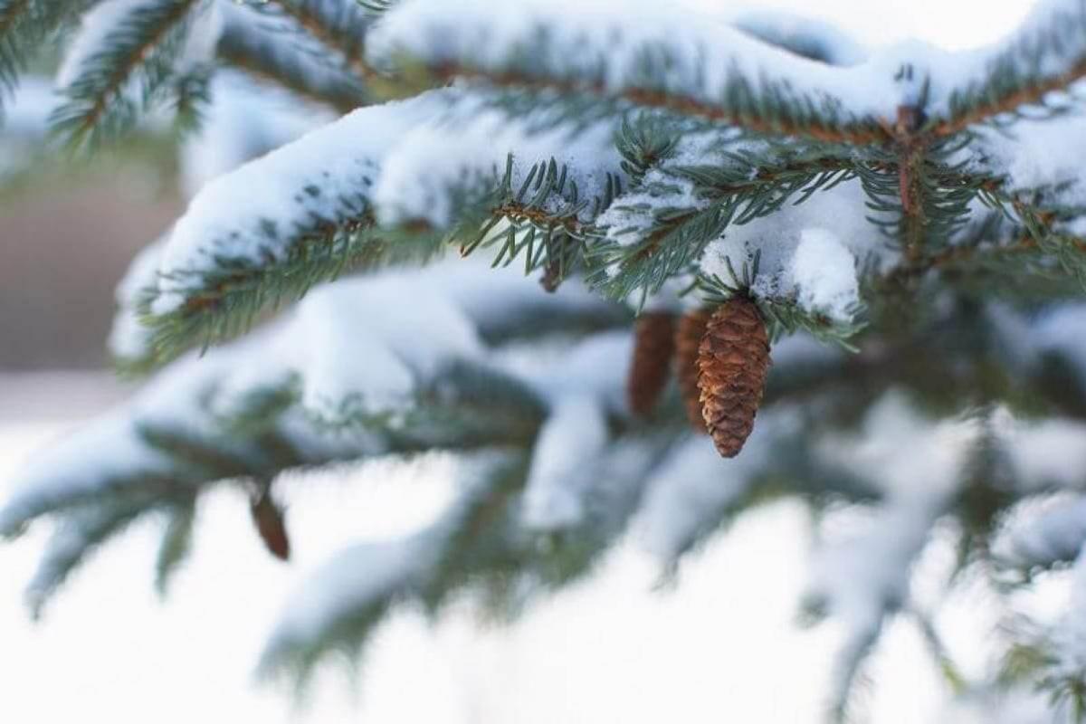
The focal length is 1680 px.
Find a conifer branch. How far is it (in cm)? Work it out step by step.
Pixel: (682, 104)
Edges: (428, 69), (884, 134)
Apparent size = sqrt((884 - 428)**2 + (134 - 69)**2) = 461 px
Physical size ~ 14.7 cm
Depth = focal length * physical size / apparent size = 1680 * 14.7 / 461 = 53.6 cm
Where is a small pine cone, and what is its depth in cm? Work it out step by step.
Pixel: (732, 372)
Edges: (726, 456), (738, 298)
Apparent size = sqrt((738 - 726)**2 + (456 - 298)**2) = 158 px
Physical size ~ 5.5 cm
Depth = focal length * physical size / apparent size = 1680 * 5.5 / 158 = 58.5 cm
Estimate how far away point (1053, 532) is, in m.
0.679
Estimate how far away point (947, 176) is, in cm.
57.9
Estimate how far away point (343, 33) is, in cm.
77.5
